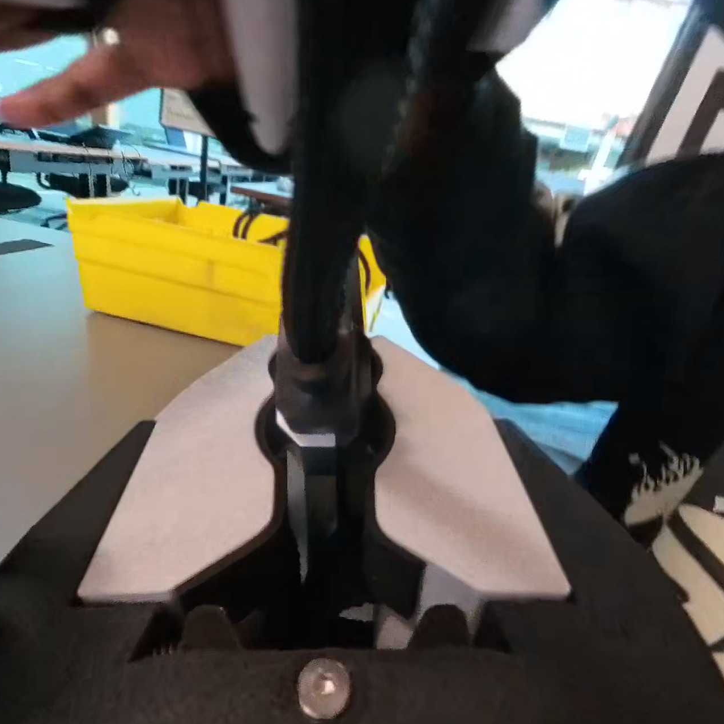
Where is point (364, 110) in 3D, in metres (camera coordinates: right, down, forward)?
(0.000, -0.024, 0.044)

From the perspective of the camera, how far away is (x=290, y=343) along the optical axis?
79 millimetres

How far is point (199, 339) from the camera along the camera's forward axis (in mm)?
438

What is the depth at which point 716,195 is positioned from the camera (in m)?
0.270

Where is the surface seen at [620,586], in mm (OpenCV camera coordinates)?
(35, 31, 65)

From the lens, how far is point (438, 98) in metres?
0.182

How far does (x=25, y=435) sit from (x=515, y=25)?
11.77 inches

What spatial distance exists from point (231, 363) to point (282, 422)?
2.6 cm

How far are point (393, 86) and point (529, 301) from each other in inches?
10.25

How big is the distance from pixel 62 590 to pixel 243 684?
0.101 ft

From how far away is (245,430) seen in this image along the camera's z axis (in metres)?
0.089

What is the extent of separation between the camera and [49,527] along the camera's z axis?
6.7 cm

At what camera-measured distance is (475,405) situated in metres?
0.100

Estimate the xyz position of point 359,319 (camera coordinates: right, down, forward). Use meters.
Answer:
(-0.001, -0.012, 0.131)

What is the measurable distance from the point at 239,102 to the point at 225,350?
0.302 metres

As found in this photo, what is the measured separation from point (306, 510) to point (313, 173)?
7.6 centimetres

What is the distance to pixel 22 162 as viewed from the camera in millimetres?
2047

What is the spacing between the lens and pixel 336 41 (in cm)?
3.9
